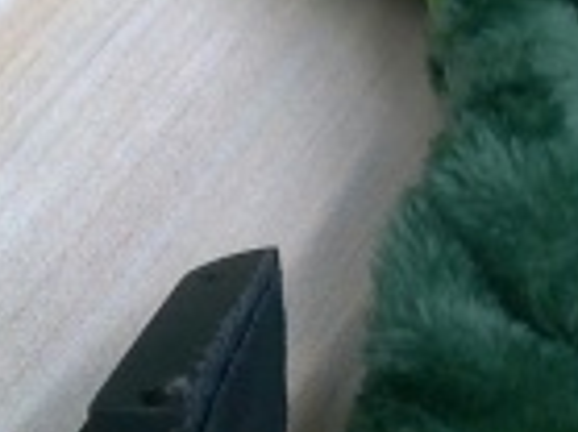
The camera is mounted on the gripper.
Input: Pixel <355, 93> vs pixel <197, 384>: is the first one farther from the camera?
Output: Yes.
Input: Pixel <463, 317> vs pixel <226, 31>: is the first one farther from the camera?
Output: No.
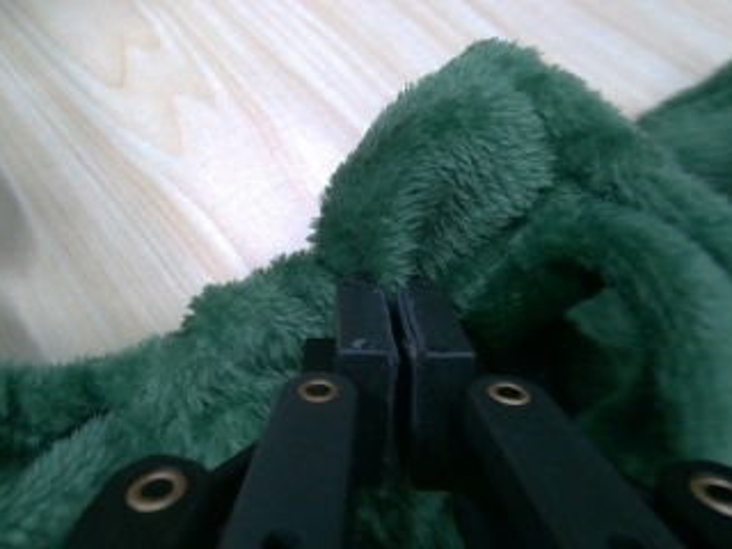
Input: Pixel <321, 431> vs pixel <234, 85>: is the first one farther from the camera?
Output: No.
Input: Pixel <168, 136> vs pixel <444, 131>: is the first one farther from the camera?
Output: Yes.
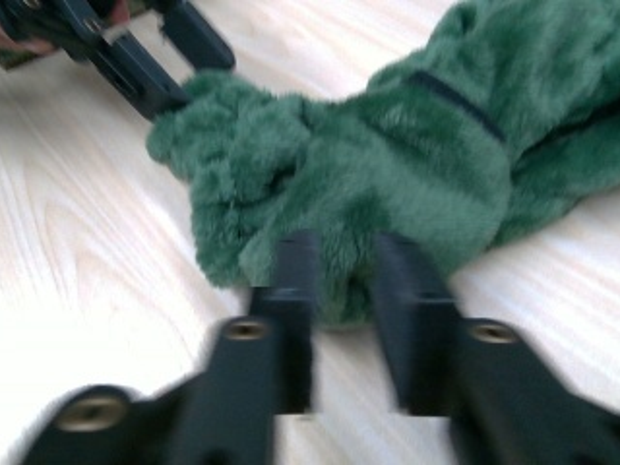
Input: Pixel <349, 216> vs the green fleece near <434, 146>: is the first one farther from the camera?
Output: No.
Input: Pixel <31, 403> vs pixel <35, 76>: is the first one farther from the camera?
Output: No.
